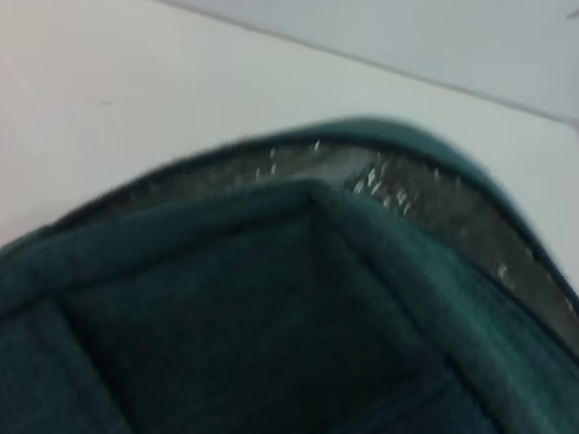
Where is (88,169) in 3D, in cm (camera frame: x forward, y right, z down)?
(41.0, -8.7, -2.1)

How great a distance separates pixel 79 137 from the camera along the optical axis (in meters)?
0.414

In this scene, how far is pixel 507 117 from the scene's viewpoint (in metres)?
0.799

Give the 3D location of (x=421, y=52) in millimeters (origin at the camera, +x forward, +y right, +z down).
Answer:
(654, 93, -115)

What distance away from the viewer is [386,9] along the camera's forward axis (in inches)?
22.77

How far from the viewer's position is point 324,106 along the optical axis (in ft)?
1.909

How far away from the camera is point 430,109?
27.28 inches

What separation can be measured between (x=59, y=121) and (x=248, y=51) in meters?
0.162

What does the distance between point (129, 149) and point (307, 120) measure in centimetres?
15.5

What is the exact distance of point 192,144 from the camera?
0.471 metres

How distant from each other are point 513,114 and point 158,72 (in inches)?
16.99

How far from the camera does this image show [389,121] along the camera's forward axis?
62.7 cm

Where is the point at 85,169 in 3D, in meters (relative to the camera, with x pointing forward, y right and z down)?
(0.409, -0.088, -0.020)

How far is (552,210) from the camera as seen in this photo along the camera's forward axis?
31.35 inches

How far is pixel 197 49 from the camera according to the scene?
1.659ft

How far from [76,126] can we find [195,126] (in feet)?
0.256

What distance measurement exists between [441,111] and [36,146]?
38.5cm
